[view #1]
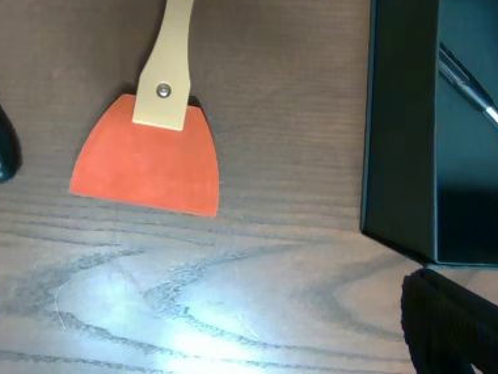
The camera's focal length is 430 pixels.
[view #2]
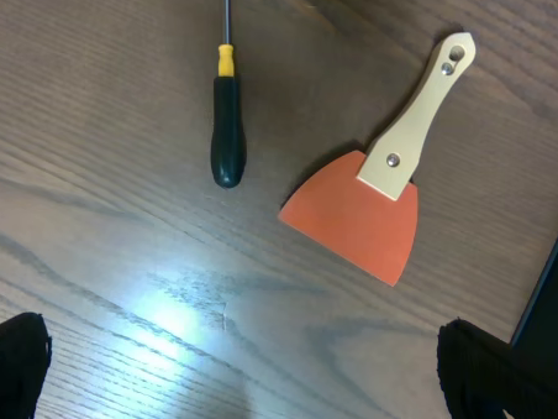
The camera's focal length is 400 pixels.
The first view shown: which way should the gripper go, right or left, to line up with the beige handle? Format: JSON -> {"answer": "left"}
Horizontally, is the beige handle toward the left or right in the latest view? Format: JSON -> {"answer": "right"}
